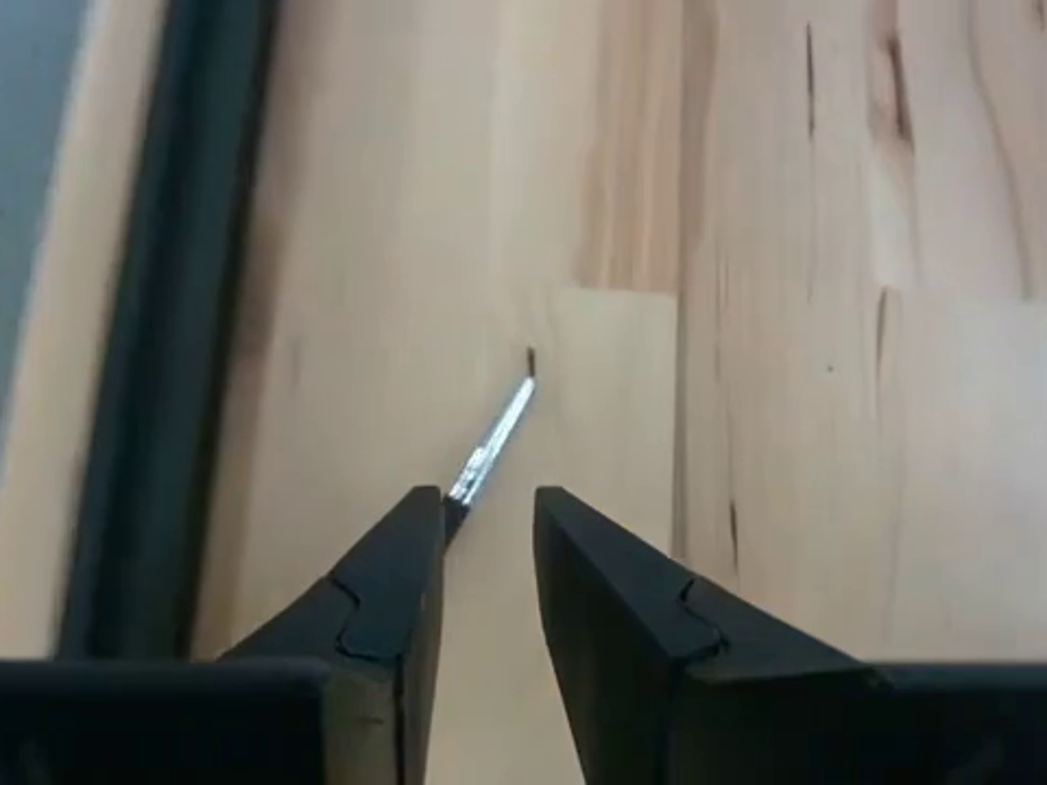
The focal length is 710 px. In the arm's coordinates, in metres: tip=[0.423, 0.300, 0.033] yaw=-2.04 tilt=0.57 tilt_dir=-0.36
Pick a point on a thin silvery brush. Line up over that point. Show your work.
Thin silvery brush: at (489, 445)
Where the gripper would land: (490, 529)
Offset right in the image ≈ 0.000 m
Offset up in the image ≈ 0.017 m
Image right, in the arm's axes = (cos(yaw), sin(yaw)) = (cos(-2.04), sin(-2.04)) = (-0.452, -0.892)
Image up, in the arm's axes = (-sin(yaw), cos(yaw)) = (0.892, -0.452)
Move = offset right * image right + offset up * image up = 0.000 * (-0.452, -0.892) + 0.017 * (0.892, -0.452) = (0.015, -0.008) m
Target = tip + move = (0.423, 0.300) + (0.015, -0.008) = (0.438, 0.292) m
Distance to move = sqrt(0.015^2 + (-0.008)^2) = 0.017 m
Lined up before the move (within 0.02 m)? 0.017 < 0.02, so yes
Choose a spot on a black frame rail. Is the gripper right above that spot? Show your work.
Black frame rail: at (173, 328)
Where the gripper would land: (490, 529)
Offset right in the image ≈ -0.061 m
Offset up in the image ≈ 0.039 m
Image right, in the arm's axes = (cos(yaw), sin(yaw)) = (cos(-2.04), sin(-2.04)) = (-0.452, -0.892)
Image up, in the arm's axes = (-sin(yaw), cos(yaw)) = (0.892, -0.452)
Move = offset right * image right + offset up * image up = -0.061 * (-0.452, -0.892) + 0.039 * (0.892, -0.452) = (0.062, 0.037) m
Target = tip + move = (0.423, 0.300) + (0.062, 0.037) = (0.485, 0.337) m
Distance to move = sqrt(0.062^2 + 0.037^2) = 0.072 m
Lined up (within 0.02 m)? 0.072 >= 0.02, so no
